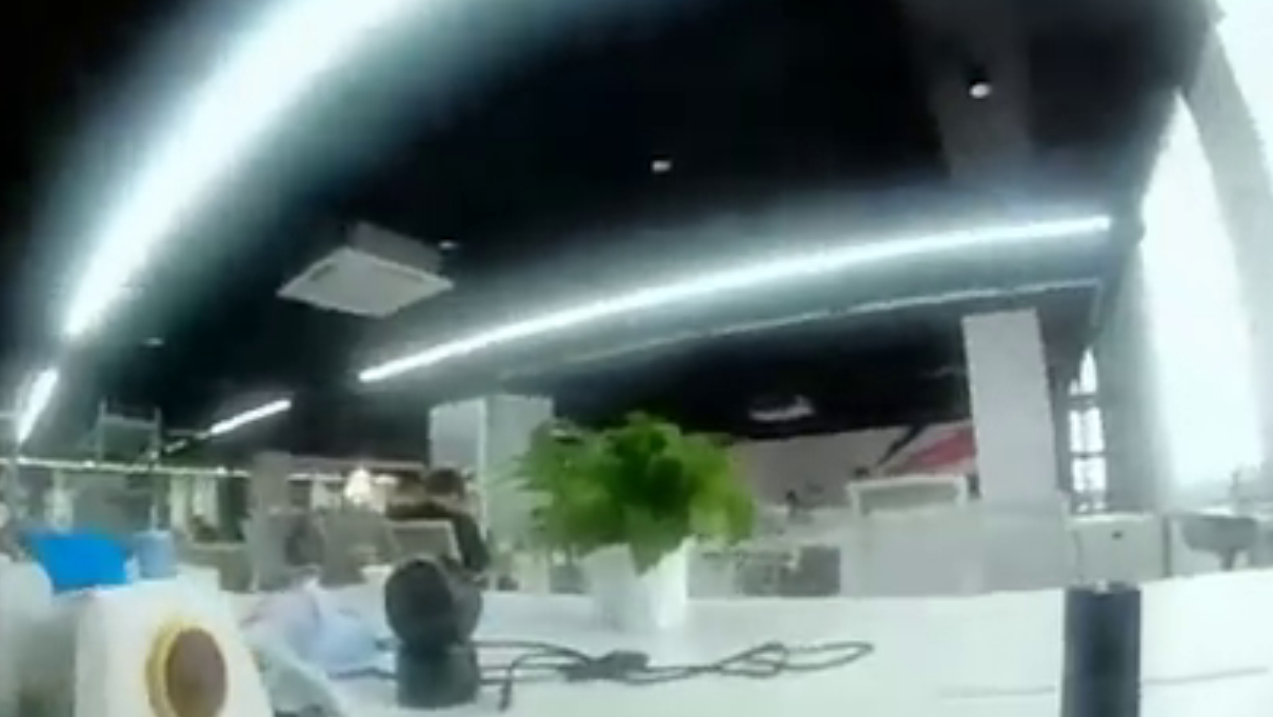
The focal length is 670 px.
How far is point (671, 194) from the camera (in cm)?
329.6
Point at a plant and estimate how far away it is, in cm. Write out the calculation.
Pixel: (642, 484)
Opposite edges: (537, 504), (738, 481)
Apparent size = √((738 − 537)² + (504 − 481)²) = 202 px
Physical size ≈ 28.8 cm
Depth = focal length × physical size ÷ apparent size = 670 × 28.8 ÷ 202 = 95.5 cm
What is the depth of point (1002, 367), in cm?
485.7
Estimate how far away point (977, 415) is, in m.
4.846
